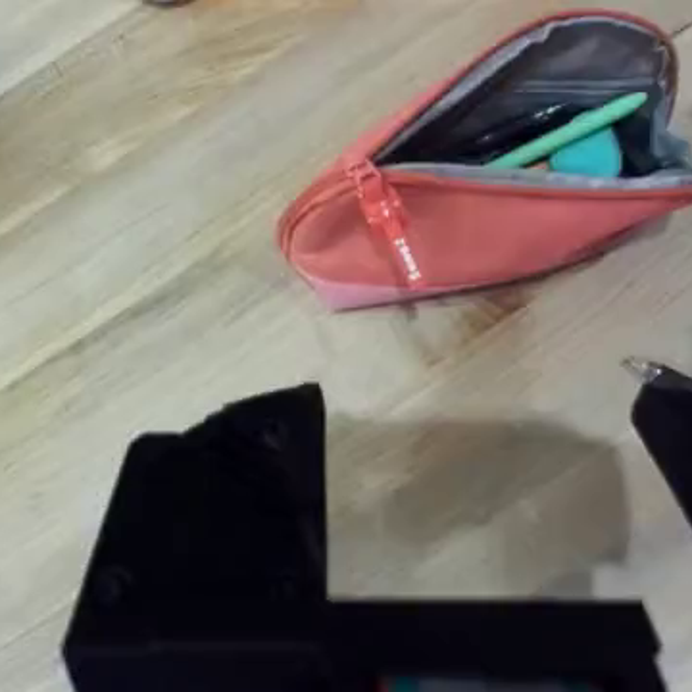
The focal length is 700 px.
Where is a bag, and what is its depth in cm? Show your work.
Position in the image: (414, 223)
Endpoints: (300, 273), (675, 82)
Size in pixels = sqrt((675 - 300)^2 + (273 - 82)^2) = 421 px
Real size: about 22.8 cm
Distance from the camera = focal length * real size / size in pixels = 700 * 22.8 / 421 = 37.9 cm
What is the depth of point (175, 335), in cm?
44.0
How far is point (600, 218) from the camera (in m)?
0.347
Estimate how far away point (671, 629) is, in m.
0.379
